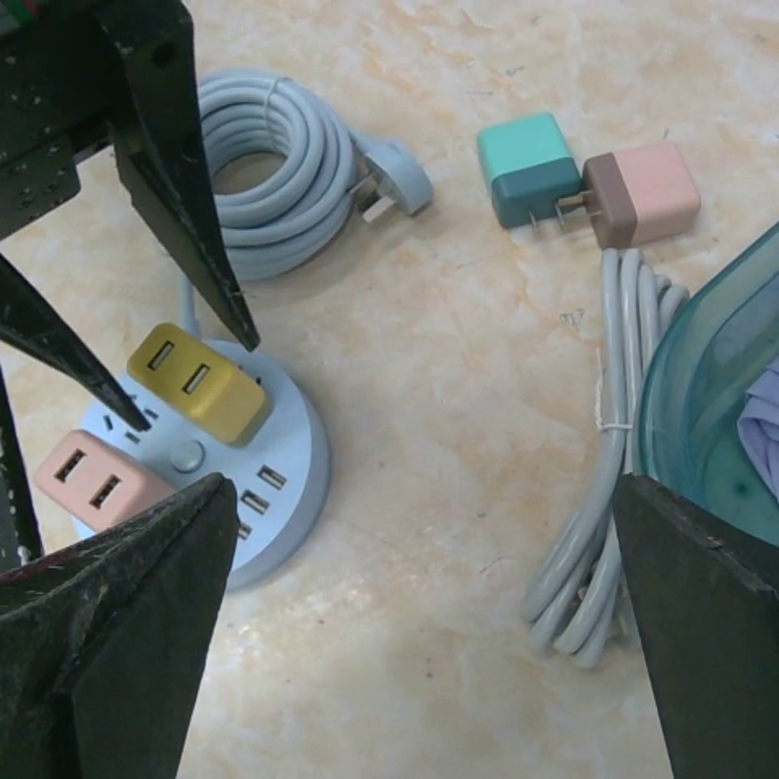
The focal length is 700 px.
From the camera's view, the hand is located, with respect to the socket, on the right.
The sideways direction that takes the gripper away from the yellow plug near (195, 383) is right.
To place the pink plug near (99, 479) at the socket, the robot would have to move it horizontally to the right in the image.
